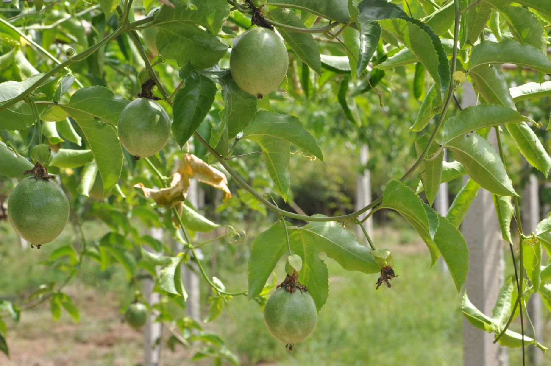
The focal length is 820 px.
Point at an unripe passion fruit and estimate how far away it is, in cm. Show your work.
Position in the image: (258, 61)
Endpoints: (256, 95), (261, 27)
Size in the image = √((261 - 256)² + (95 - 27)²) = 68 px
Physical size ≈ 6.9 cm
Depth = focal length × physical size / size in the image = 820 × 6.9 / 68 = 83.2 cm
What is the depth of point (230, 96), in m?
0.85
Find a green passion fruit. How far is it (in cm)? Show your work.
Position in the image: (38, 210)
Endpoints: (32, 177), (43, 244)
Size in the image = √((43 - 32)² + (244 - 177)²) = 68 px
Physical size ≈ 7.2 cm
Depth = focal length × physical size / size in the image = 820 × 7.2 / 68 = 86.8 cm
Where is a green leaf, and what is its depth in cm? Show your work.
Position in the image: (309, 256)
Endpoints: (249, 259), (369, 252)
Size in the image = √((369 - 249)² + (259 - 252)²) = 120 px
Physical size ≈ 13.5 cm
Depth = focal length × physical size / size in the image = 820 × 13.5 / 120 = 92.2 cm
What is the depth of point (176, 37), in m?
0.84
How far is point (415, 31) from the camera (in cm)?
80.8
